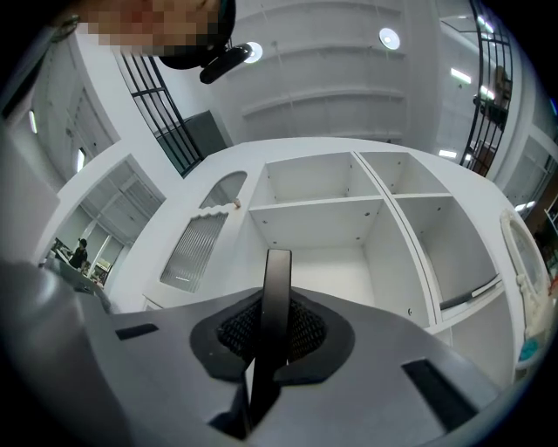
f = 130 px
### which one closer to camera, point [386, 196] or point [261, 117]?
I'd say point [386, 196].

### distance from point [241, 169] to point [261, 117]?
approx 346.0 cm

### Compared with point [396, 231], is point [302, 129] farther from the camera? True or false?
True.

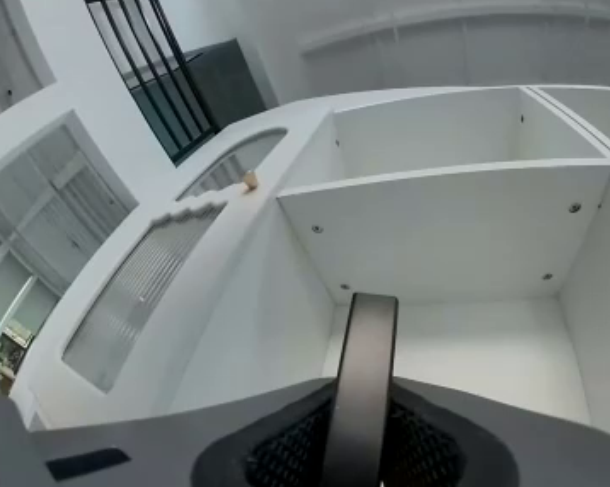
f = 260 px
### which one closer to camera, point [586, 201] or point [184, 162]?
I'd say point [586, 201].

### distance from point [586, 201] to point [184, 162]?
approx 242.5 cm

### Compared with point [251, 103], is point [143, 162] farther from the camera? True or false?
False.

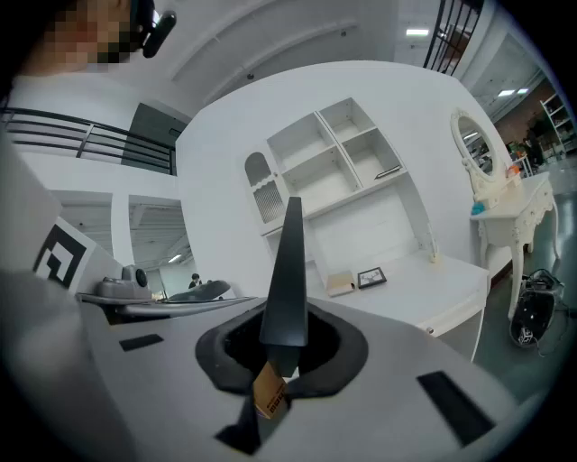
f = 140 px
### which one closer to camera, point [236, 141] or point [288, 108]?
I'd say point [288, 108].

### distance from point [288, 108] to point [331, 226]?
approx 120.5 cm

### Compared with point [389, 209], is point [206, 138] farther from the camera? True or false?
True.

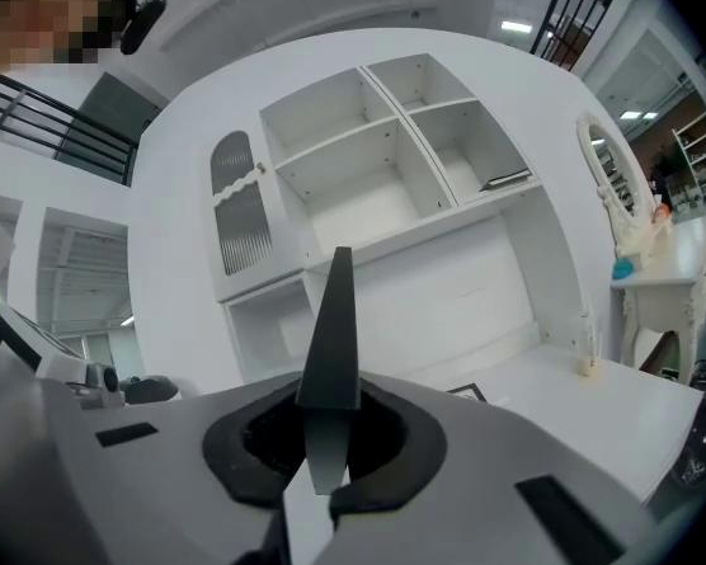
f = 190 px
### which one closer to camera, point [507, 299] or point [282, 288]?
I'd say point [282, 288].

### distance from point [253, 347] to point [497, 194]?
approx 79.9 cm

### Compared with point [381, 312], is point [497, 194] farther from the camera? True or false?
False.

